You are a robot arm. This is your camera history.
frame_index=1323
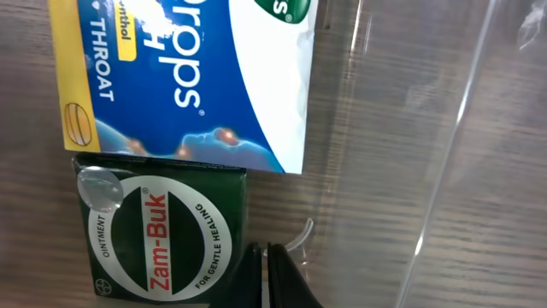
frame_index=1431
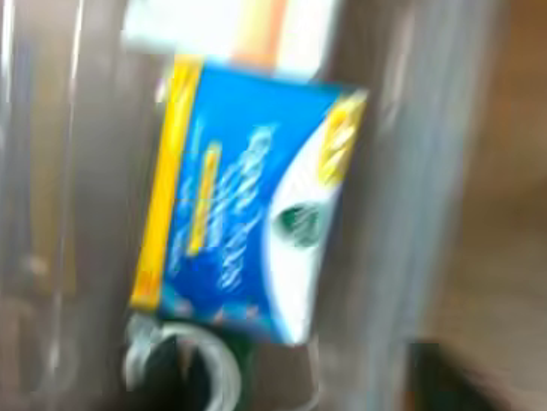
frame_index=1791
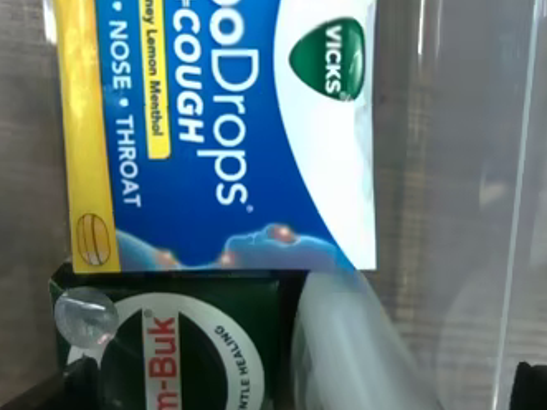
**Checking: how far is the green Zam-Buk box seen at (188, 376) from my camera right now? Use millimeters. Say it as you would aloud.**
One hundred forty-seven millimetres

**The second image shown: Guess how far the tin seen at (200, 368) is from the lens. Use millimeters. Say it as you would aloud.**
Two hundred twenty-seven millimetres

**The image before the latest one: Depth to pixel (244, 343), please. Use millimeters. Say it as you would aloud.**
Two hundred twenty-five millimetres

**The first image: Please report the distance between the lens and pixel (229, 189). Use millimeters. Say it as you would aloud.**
Ninety-seven millimetres

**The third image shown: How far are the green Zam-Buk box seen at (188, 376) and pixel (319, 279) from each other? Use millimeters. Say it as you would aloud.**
Forty-four millimetres

